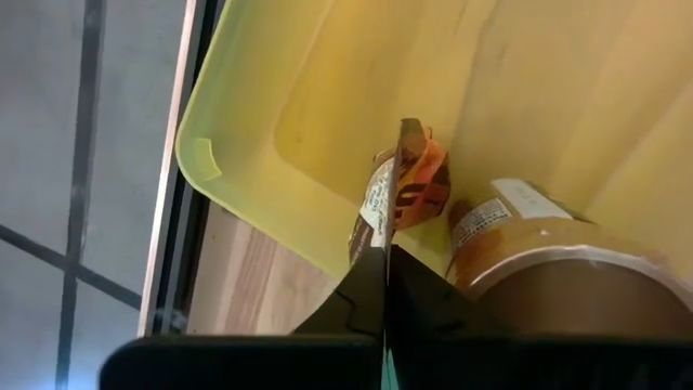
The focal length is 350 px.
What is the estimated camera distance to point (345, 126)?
19.7cm

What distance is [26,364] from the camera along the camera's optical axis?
1.632 m

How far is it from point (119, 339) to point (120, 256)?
1.228ft

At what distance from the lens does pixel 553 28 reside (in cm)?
16.1

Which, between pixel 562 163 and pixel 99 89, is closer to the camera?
pixel 562 163

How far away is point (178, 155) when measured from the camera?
0.151m

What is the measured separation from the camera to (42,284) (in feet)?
4.903

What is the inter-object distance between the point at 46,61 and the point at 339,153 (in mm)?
1588

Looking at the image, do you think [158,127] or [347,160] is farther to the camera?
[158,127]

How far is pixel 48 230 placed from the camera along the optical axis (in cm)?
142.1

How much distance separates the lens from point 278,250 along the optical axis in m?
0.225

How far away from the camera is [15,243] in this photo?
1486mm

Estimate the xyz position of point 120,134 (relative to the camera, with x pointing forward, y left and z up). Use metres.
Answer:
(1.229, 0.808, 0.225)

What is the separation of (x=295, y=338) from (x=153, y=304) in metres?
0.256

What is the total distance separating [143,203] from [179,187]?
1223 mm

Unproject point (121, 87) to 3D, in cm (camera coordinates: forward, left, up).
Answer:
(118.6, 77.7, 38.0)

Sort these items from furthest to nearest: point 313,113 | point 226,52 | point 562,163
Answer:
point 313,113 > point 562,163 > point 226,52

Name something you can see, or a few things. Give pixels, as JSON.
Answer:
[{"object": "orange-and-brown food packet", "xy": [409, 186]}]
